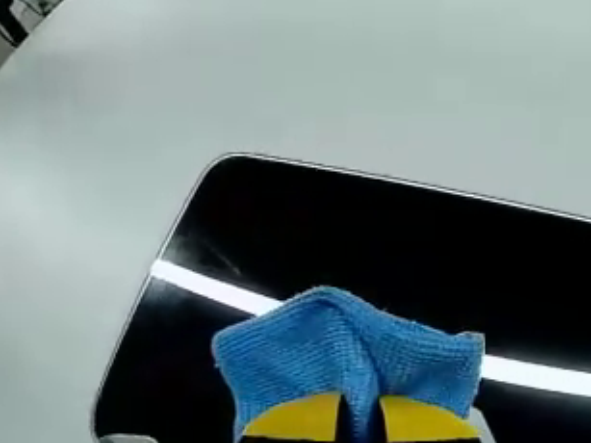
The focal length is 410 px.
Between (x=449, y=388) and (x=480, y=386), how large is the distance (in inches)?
0.93

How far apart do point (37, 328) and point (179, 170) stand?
0.430ft

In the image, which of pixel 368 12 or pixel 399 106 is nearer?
pixel 399 106

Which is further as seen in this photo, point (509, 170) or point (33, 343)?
point (33, 343)

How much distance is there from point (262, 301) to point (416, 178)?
0.278 feet

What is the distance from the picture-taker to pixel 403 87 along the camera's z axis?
0.20 meters

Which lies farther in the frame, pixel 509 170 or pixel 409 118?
pixel 409 118

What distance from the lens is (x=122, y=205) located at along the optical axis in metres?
0.23

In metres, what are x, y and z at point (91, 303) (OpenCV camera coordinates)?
(-0.111, 0.044, 0.197)

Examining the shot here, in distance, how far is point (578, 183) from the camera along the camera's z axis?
0.14 m

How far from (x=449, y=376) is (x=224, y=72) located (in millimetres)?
231

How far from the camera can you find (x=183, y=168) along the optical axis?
22.2 centimetres

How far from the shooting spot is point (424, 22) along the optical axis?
227mm

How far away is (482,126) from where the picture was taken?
0.575 ft

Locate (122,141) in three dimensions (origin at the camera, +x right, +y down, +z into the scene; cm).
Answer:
(-12.0, -5.4, 25.7)

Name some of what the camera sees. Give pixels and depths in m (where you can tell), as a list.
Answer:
- mirror (509, 278)
- round white table (470, 18): 0.218 m
- blue cloth (345, 343): 0.113 m

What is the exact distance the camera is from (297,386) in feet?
0.39

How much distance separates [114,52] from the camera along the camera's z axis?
0.34 metres
